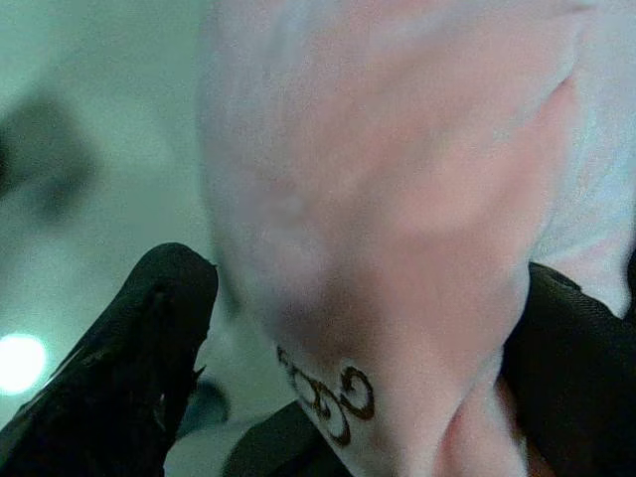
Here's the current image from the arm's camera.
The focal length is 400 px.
How far from the camera would you say point 432,261 is?
About 0.071 m

Guess how far point 364,382 is from the lens.
About 0.076 m

Tell me the distance from the viewpoint to point 128,283.
About 0.079 m

What distance separates point 346,277 from the camera?
About 0.078 m

